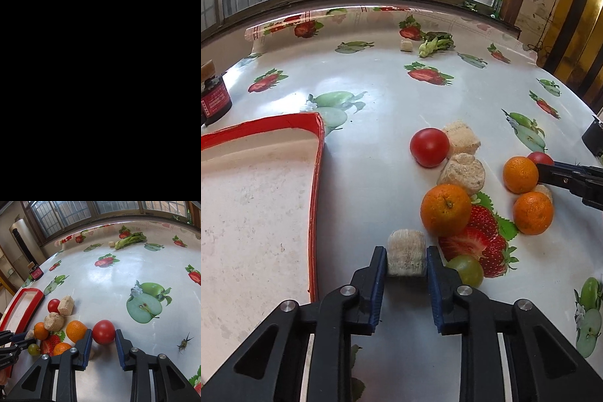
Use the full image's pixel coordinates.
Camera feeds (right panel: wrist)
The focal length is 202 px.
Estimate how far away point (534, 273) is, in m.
0.14
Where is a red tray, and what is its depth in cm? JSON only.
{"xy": [315, 188], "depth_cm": 11.6}
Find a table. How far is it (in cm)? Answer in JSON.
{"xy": [383, 93], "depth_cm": 22.5}
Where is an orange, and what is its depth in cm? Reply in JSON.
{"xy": [446, 210], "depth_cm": 12.2}
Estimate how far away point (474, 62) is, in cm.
36.0
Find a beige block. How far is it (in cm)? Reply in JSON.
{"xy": [406, 252], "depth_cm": 11.1}
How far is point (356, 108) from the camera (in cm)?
20.3
